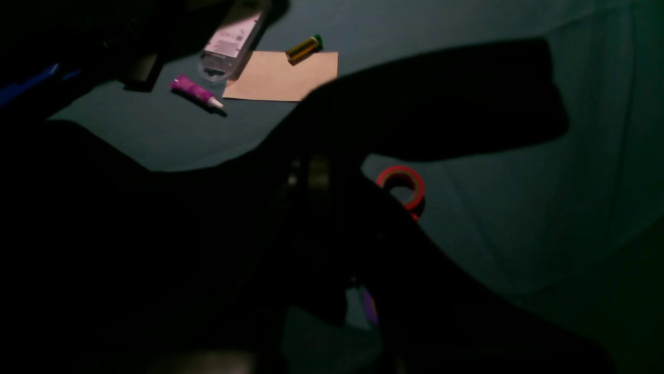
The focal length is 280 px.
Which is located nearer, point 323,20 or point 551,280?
point 551,280

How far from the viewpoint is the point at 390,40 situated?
350 millimetres

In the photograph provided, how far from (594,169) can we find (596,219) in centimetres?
5.4

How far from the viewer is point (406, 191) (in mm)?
278

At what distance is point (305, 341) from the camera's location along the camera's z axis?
0.705 feet

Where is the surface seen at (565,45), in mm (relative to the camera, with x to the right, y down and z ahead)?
(278, -170, 336)

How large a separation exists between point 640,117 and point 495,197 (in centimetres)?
19.5

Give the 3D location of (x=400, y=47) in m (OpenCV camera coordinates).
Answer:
(0.082, -0.170, 0.346)

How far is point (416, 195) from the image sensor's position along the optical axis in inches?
10.47

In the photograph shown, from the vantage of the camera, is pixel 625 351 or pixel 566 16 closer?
pixel 625 351

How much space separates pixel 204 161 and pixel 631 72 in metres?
0.490

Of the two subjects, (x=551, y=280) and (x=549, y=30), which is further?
(x=549, y=30)

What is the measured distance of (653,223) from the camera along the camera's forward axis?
26.2 cm

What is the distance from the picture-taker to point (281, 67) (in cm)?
34.2

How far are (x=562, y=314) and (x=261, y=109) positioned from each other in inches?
13.59

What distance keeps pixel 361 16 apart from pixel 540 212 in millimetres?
308

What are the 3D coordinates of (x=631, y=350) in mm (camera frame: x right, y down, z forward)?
(239, 130, 222)

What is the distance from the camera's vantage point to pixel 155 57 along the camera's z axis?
344mm

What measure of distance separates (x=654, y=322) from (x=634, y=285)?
0.099 ft

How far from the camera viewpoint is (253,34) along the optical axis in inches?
13.77

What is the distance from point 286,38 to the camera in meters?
0.359
